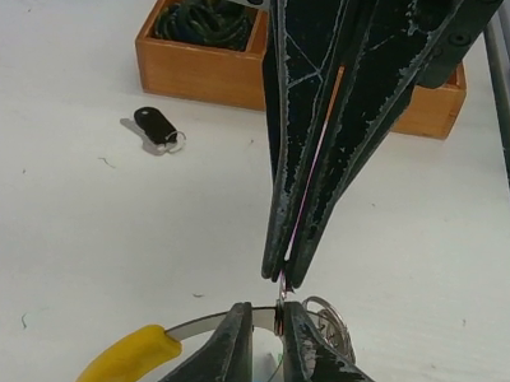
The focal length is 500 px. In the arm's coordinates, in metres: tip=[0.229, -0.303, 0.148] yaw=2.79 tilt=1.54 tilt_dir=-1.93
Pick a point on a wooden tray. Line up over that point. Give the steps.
Wooden tray: pixel (174, 69)
Where the gripper would land: (266, 311)
Offset right in the picture ≈ -0.072 m
Offset up in the picture ≈ 0.280 m
Picture right, in the arm's axes = (cos(yaw), sin(yaw)) = (cos(2.79), sin(2.79)) = (-0.939, 0.344)
Picture up, in the arm's axes = (-sin(yaw), cos(yaw)) = (-0.344, -0.939)
Move = offset right × picture right + offset up × picture up = -0.072 × (-0.939, 0.344) + 0.280 × (-0.344, -0.939) = (-0.029, -0.288) m
Target = tip + move = (0.229, -0.303) + (-0.029, -0.288) = (0.200, -0.591) m
Length of the move = √((-0.029)² + (-0.288)²) = 0.289 m
Lined up before the move (within 0.02 m)? 0.289 ≥ 0.02, so no
